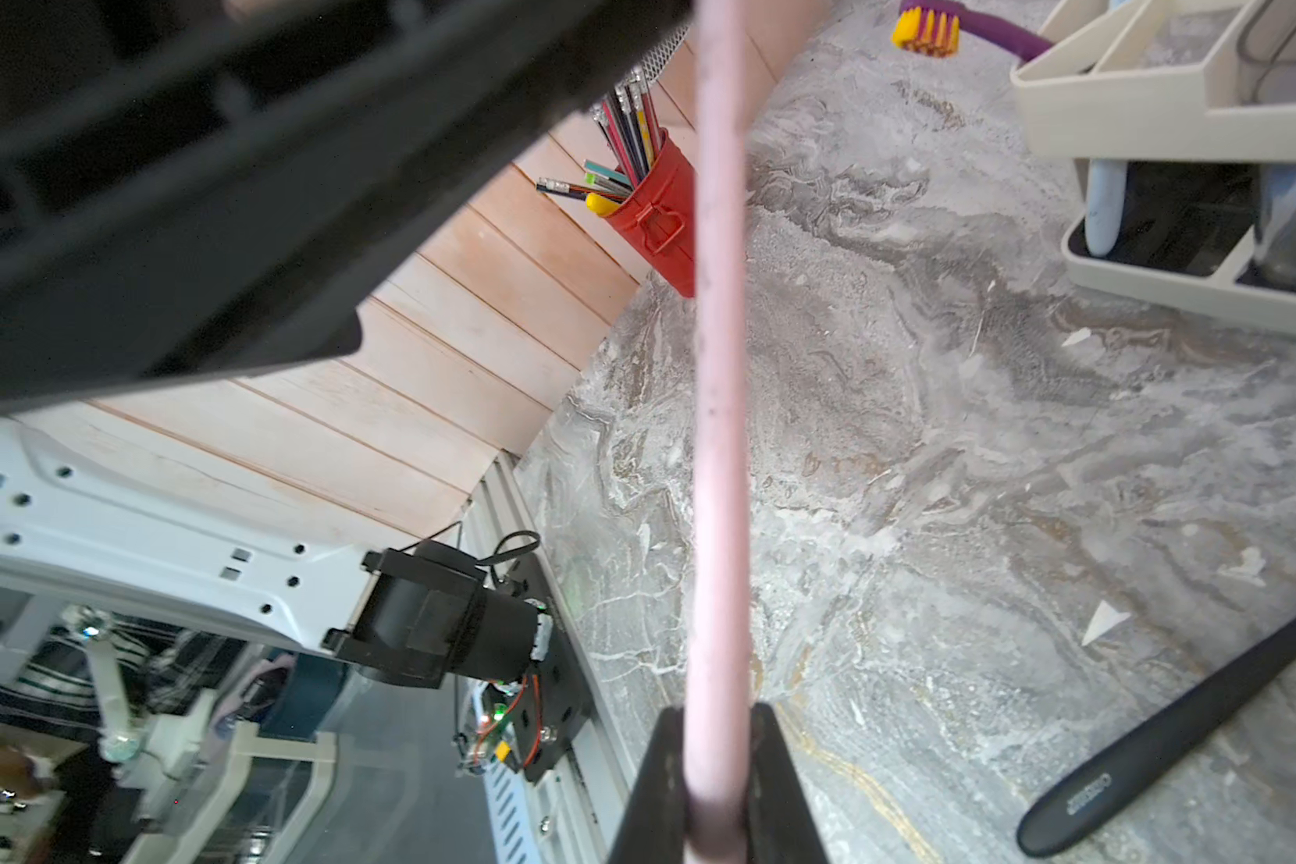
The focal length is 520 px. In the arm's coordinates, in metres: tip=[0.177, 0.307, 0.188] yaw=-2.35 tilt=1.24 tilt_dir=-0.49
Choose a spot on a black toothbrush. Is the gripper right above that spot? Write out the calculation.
Black toothbrush: at (1095, 791)
Where the gripper would land: (1013, 818)
Error right in the image ≈ 0.031 m
Error up in the image ≈ 0.005 m
Image right, in the arm's axes = (cos(yaw), sin(yaw)) = (cos(-2.35), sin(-2.35)) = (-0.703, -0.711)
Image up, in the arm's axes = (-sin(yaw), cos(yaw)) = (0.711, -0.703)
Move = error right * image right + error up * image up = 0.031 * (-0.703, -0.711) + 0.005 * (0.711, -0.703) = (-0.018, -0.026) m
Goal = tip + move = (0.177, 0.307) + (-0.018, -0.026) = (0.159, 0.281) m
Distance to move = sqrt((-0.018)^2 + (-0.026)^2) = 0.032 m
Lined up (within 0.02 m)? 0.032 >= 0.02, so no
